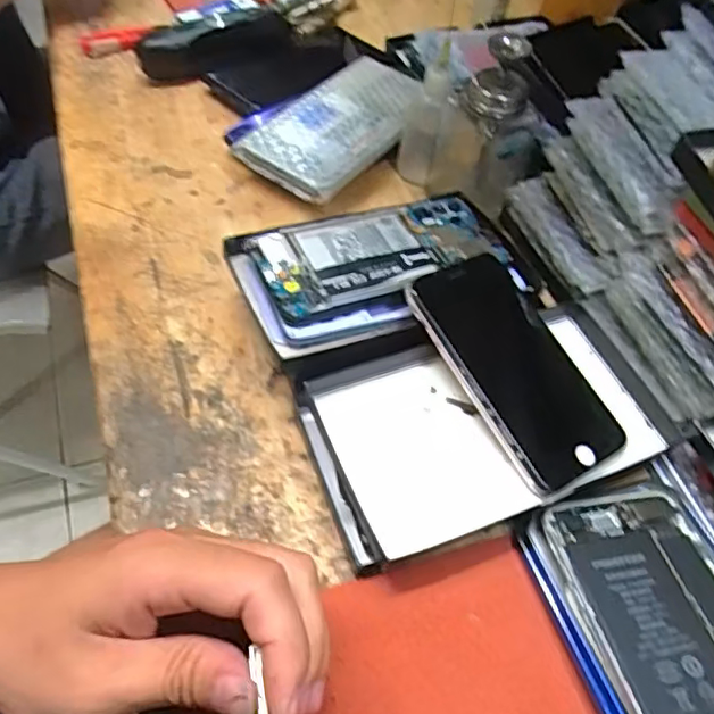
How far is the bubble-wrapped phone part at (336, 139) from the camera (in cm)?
49.7
